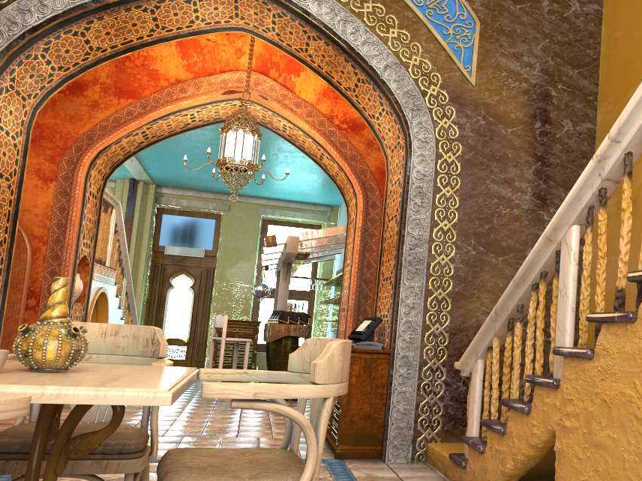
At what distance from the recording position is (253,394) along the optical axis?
2.28m

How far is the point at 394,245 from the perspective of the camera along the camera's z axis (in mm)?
6496

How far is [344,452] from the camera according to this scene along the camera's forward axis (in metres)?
5.98

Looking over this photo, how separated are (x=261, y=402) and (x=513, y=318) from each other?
268 centimetres

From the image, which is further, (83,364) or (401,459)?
(401,459)

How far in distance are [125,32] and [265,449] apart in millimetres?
5220

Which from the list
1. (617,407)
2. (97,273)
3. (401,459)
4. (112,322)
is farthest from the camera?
(112,322)

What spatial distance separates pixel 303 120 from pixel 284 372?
6892 mm

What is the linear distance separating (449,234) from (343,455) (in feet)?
7.65

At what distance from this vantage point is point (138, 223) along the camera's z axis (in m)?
16.3

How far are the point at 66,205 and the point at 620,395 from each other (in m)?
7.88

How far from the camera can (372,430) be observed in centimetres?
603

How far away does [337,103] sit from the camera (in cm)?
958

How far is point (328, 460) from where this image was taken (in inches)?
233

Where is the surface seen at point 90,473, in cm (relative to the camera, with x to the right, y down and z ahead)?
(-96, 101, 297)

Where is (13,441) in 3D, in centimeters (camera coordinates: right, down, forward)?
(-125, 85, 297)

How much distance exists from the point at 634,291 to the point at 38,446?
482 centimetres

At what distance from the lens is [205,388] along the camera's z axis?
227 centimetres

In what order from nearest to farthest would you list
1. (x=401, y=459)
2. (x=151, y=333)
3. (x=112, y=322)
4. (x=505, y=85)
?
(x=151, y=333) → (x=401, y=459) → (x=505, y=85) → (x=112, y=322)

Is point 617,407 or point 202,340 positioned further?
point 202,340

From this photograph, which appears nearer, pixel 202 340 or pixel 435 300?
pixel 435 300

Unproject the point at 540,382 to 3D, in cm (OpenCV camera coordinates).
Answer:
(131, 85, 361)

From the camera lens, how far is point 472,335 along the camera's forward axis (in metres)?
6.16
